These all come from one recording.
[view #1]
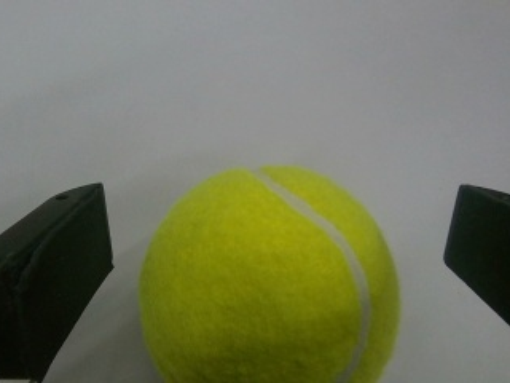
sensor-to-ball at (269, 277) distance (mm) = 67
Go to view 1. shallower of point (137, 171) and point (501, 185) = point (137, 171)
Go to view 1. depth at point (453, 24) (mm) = 249
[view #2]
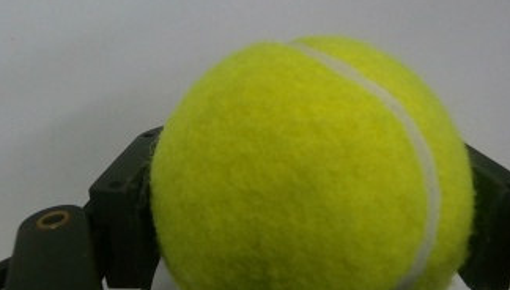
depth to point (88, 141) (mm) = 143
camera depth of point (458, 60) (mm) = 204
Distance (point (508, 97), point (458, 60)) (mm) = 36
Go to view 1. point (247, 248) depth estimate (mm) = 69
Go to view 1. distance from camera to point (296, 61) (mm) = 192
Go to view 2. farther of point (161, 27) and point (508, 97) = point (508, 97)
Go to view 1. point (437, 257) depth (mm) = 160
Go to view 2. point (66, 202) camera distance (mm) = 132
